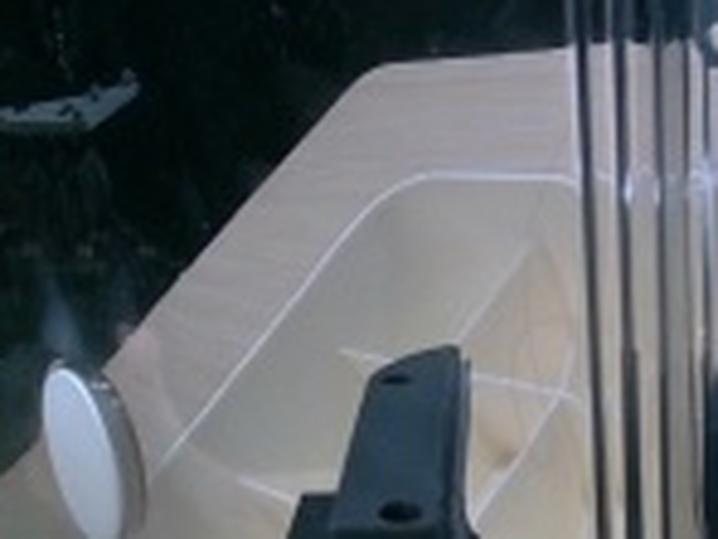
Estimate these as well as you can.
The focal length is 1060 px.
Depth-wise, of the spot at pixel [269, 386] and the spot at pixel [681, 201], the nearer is the spot at pixel [681, 201].
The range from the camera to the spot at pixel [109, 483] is 0.260 meters.
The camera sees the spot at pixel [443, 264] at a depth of 0.164 meters.
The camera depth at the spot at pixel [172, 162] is 0.219 meters.
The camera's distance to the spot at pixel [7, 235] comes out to 0.284 meters.
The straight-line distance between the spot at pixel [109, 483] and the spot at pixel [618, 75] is 0.210 meters.
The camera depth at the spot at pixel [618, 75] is 0.077 meters.
